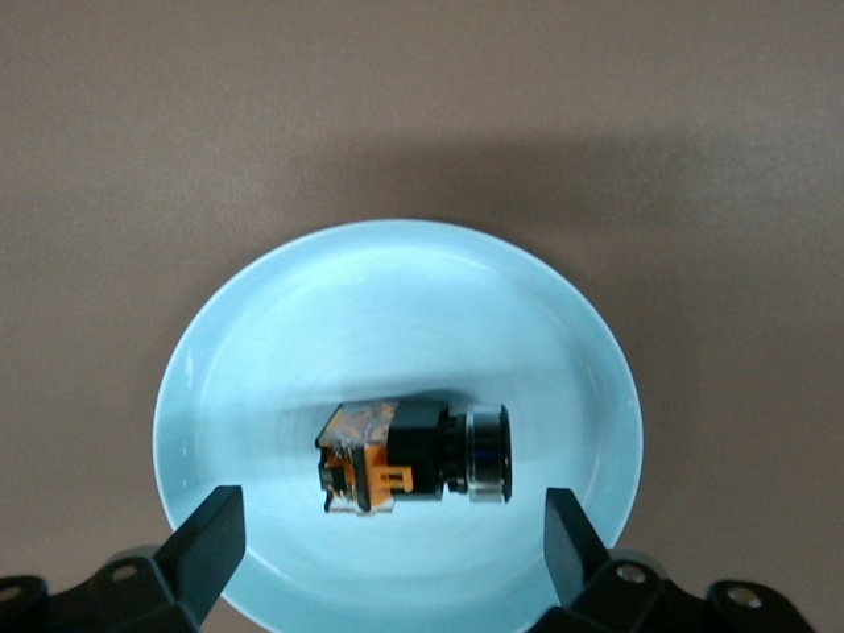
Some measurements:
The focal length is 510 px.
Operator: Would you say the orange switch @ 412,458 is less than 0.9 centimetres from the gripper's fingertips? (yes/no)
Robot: no
